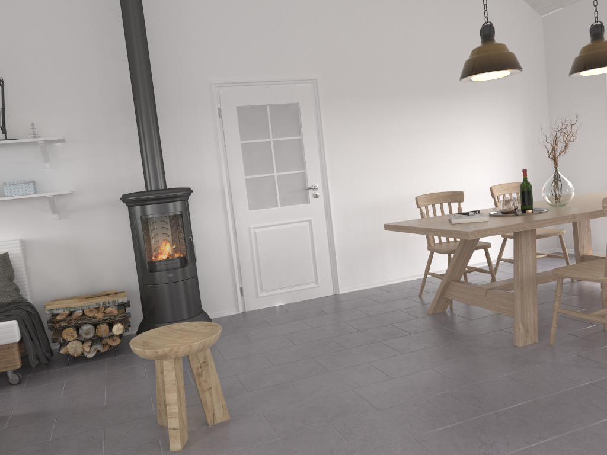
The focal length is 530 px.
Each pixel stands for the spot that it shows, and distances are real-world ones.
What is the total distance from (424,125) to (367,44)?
996 millimetres

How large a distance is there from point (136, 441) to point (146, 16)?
3398 millimetres

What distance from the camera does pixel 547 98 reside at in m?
5.88

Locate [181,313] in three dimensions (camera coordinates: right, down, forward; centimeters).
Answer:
(-93, 66, 402)

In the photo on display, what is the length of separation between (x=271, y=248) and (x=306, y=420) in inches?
97.6

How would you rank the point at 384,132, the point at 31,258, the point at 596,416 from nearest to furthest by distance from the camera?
the point at 596,416
the point at 31,258
the point at 384,132

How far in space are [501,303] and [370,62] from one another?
2749 mm

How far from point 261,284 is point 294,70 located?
6.56 ft

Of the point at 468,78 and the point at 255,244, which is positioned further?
the point at 255,244

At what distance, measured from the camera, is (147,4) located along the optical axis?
14.4ft

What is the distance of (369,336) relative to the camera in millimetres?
3693

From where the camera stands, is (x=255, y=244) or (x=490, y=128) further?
(x=490, y=128)

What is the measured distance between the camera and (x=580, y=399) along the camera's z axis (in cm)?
244

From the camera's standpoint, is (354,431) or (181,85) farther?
(181,85)

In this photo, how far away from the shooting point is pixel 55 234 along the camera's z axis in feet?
13.9

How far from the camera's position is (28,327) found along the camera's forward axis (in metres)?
3.62

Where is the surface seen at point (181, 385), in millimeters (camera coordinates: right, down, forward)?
(-569, 735, 2444)

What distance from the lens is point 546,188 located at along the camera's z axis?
3811mm

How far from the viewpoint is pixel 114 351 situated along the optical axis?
401 centimetres

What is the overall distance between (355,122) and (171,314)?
250 cm

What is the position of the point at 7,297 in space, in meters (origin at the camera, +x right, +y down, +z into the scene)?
(-2.11, 0.50, 3.75)

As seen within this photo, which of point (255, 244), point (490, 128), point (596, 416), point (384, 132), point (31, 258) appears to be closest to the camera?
point (596, 416)

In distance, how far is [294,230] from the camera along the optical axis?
194 inches
